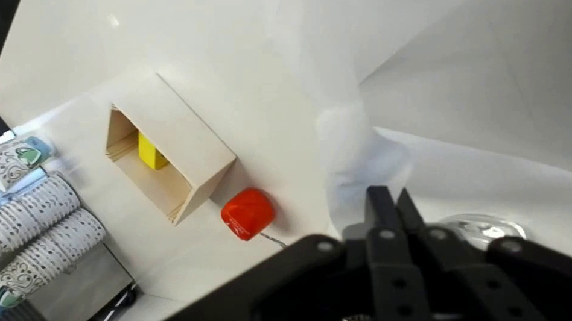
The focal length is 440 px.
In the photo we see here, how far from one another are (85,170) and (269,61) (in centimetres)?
63.7

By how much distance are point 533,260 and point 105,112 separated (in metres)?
0.651

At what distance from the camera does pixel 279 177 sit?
1.562 ft

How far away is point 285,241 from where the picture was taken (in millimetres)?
550

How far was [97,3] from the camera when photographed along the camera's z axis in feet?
1.658

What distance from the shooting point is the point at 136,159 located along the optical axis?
0.590 meters

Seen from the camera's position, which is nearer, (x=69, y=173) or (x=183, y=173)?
(x=183, y=173)

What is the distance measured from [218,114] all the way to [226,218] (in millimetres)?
117

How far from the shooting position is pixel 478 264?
0.340 ft

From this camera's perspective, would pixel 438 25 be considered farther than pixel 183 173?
No

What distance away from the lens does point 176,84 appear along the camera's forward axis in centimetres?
49.6

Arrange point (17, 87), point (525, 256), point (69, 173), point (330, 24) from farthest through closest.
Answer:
point (69, 173)
point (17, 87)
point (330, 24)
point (525, 256)

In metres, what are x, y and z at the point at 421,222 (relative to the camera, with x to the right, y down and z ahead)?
(0.042, 0.019, 0.136)

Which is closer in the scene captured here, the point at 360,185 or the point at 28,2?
the point at 360,185

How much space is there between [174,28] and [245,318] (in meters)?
0.398

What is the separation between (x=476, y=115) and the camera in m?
0.285

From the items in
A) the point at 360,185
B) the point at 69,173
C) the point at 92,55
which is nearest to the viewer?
the point at 360,185

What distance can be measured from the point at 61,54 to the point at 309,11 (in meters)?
0.463

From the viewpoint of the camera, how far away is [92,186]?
92.4 centimetres

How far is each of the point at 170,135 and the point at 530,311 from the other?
0.434 metres

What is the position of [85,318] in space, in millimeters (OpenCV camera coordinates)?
(-494, 393, 1114)

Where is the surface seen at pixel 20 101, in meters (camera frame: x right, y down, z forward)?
(-0.512, -0.114, 0.882)

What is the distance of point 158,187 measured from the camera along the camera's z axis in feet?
1.935
